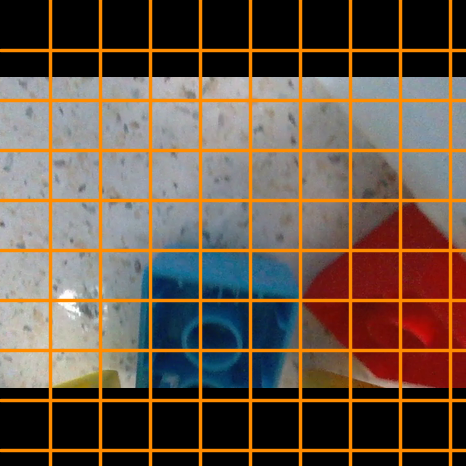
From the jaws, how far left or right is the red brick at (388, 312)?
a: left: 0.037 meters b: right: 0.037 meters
b: right: 0.037 meters
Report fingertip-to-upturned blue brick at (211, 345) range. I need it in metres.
0.023 meters.
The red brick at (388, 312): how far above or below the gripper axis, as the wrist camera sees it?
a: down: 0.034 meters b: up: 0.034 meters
b: up: 0.034 meters
